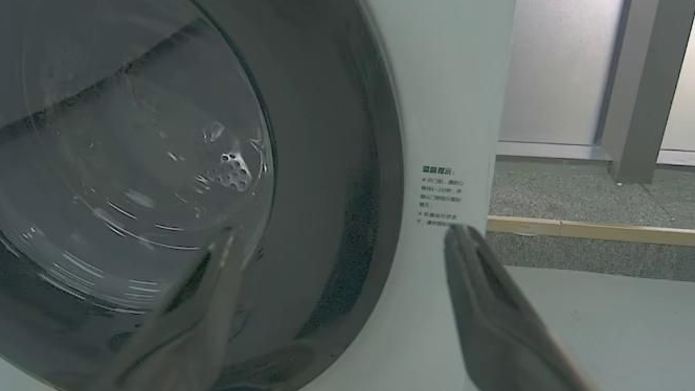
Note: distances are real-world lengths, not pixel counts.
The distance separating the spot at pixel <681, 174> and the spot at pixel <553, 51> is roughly 18.1 inches.
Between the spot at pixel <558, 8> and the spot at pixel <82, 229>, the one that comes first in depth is the spot at pixel <82, 229>.
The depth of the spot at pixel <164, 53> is 16.0 inches.
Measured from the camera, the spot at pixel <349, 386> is 18.8 inches away.
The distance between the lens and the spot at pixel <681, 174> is 51.9 inches.
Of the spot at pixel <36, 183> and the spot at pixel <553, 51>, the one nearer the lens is the spot at pixel <36, 183>.
